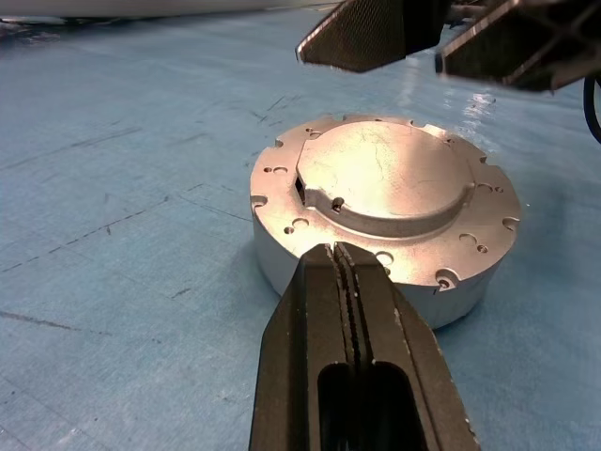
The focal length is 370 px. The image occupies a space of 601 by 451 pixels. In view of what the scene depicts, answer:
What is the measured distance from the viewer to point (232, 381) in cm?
11.0

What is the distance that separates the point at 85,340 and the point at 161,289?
29 mm

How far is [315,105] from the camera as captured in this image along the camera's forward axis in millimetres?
322

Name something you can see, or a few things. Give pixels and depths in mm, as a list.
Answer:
- lid [391,179]: 128 mm

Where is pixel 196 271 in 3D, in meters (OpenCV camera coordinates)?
(-0.041, 0.017, 0.146)

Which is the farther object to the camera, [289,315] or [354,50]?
[354,50]

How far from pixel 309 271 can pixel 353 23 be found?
0.345ft

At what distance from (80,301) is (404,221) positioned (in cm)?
11.5

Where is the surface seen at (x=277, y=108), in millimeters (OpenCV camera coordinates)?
(-20, -100, 307)

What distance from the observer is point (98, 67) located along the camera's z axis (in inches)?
14.84

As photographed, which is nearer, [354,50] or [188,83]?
[354,50]

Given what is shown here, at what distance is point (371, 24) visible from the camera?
13.9 centimetres

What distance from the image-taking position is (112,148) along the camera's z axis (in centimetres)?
22.7

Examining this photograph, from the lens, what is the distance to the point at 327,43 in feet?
0.46

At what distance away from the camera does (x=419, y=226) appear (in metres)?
0.12

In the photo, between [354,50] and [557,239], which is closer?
[354,50]

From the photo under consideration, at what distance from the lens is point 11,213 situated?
16.8 cm

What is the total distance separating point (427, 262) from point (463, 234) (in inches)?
0.76
